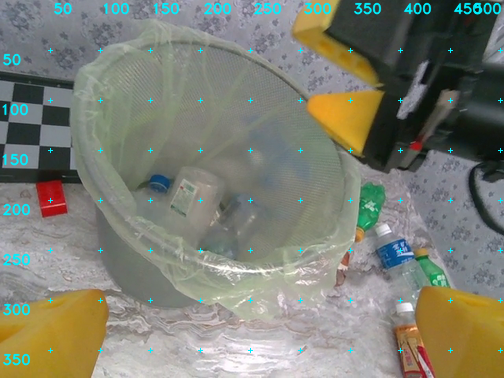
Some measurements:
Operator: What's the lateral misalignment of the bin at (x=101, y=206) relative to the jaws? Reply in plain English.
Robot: 10.8 centimeters to the left to line up with the bin at (x=101, y=206).
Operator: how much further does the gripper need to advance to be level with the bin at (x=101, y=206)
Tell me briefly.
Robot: Something like 11.6 centimeters.
